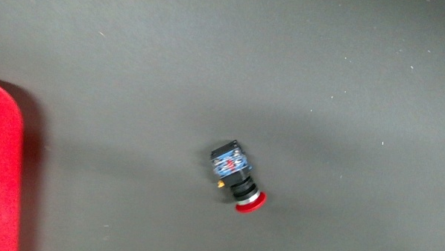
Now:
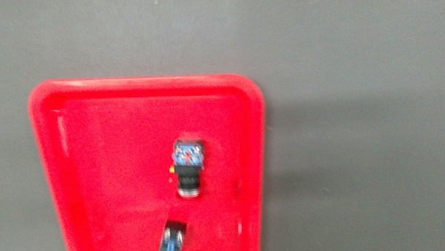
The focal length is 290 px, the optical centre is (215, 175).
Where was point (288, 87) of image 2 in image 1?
[65, 111]
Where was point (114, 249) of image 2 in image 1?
out of view
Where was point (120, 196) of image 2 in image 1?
out of view
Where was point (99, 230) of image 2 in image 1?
out of view
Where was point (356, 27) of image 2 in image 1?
[138, 74]
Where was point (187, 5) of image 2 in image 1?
out of view
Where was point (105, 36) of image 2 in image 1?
out of view
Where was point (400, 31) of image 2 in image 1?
[181, 92]
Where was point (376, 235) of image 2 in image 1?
out of view
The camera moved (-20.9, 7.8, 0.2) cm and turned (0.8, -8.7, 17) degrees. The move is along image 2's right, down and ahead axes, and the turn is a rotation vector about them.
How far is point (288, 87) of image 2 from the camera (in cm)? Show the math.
In image 1: (65, 111)
Lens distortion: small
With the camera's turn undone = (65, 111) rotated by (-0.8, 8.7, -17) degrees = (106, 156)
Disparity in x = 106 − 288 = -182 px
Pixels from centre = 106 − 215 = -109 px
Depth = (focal length × move right − pixels from centre × move ahead) / disparity = (290 × (-20.9) − (-109) × 0.2) / (-182) = (-6061 − (-21.8)) / (-182) = -6039.2 / (-182) = 33.2 cm
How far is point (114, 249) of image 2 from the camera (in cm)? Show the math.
In image 1: out of view, so can't triangulate
Depth by eye ≈ 41.9 cm
